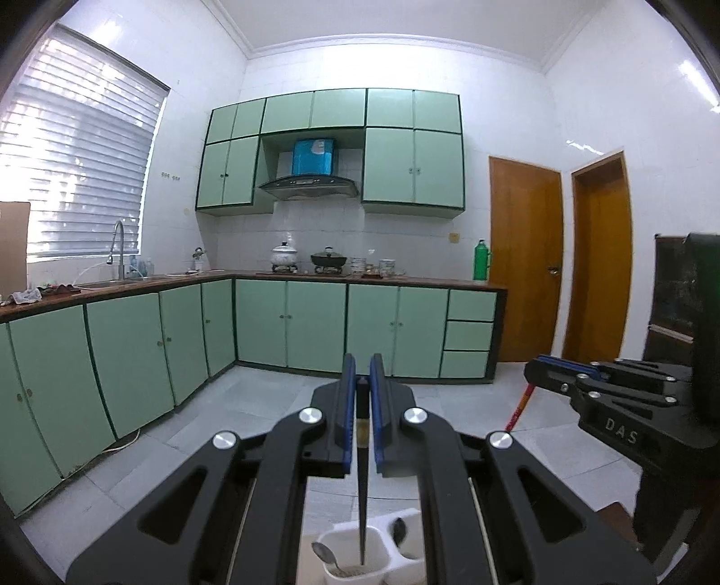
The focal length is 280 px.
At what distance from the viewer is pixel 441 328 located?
1957 millimetres

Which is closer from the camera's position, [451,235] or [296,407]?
[296,407]

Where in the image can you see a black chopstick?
[362, 477]

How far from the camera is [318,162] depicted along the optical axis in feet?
7.038

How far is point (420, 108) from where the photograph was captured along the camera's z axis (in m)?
1.837

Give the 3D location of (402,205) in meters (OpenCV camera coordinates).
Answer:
(0.313, -0.683, 2.022)

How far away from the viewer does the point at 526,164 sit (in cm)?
221.8

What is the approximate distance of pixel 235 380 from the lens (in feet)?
6.195

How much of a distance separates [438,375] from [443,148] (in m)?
1.770

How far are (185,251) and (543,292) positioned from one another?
3431mm

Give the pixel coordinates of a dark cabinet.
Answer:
(675, 288)

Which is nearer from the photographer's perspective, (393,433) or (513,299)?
(393,433)

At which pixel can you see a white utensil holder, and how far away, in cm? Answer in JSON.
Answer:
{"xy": [407, 518], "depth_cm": 25.3}

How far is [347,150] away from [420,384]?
2.181 metres

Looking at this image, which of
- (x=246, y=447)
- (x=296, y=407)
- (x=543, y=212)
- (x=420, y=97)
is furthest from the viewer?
(x=543, y=212)

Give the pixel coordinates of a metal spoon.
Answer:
(325, 554)

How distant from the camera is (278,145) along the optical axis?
2240 mm

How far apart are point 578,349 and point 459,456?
3.130 meters

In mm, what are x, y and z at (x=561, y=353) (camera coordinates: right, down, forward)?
(2086, 607, 2301)

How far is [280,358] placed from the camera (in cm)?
213.0

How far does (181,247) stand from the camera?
6.609ft
